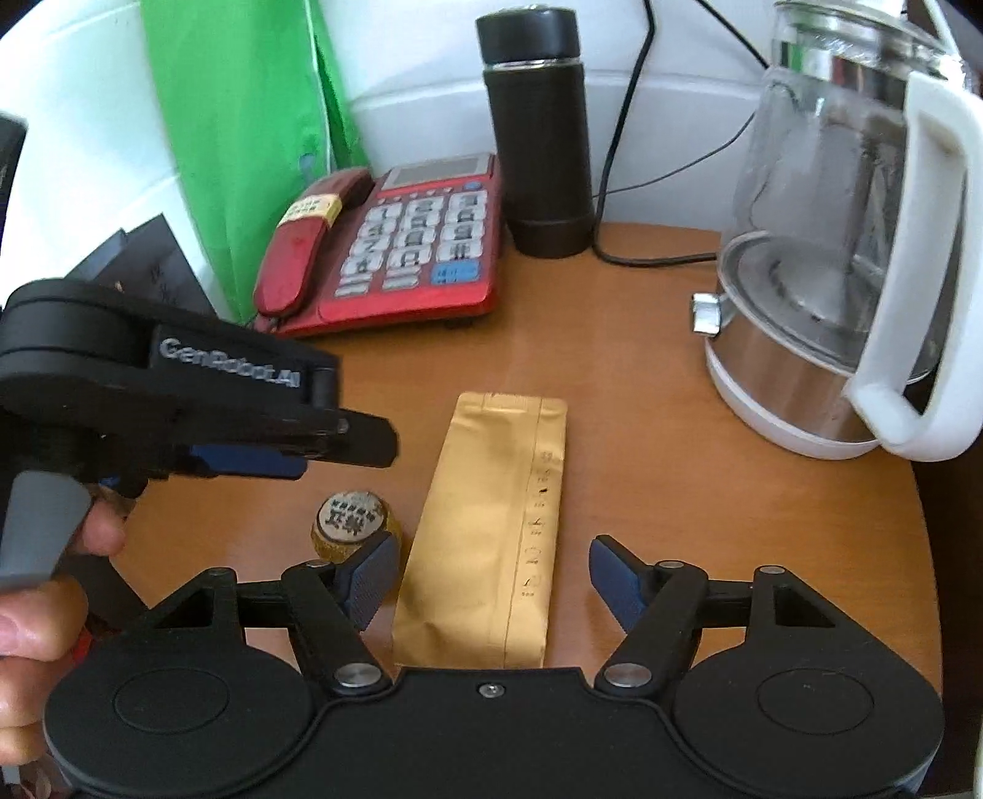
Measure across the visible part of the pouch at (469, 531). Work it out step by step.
Physical size ≈ 5.4 cm
Opposite edges: (418, 526), (557, 540)
Apparent size = √((557 - 418)² + (540 - 526)²) = 140 px
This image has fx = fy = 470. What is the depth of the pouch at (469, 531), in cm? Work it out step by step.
Distance = focal length × physical size / apparent size = 470 × 5.4 / 140 = 18.1 cm
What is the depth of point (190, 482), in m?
0.243
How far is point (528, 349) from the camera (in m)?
0.272
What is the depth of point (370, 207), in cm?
33.5
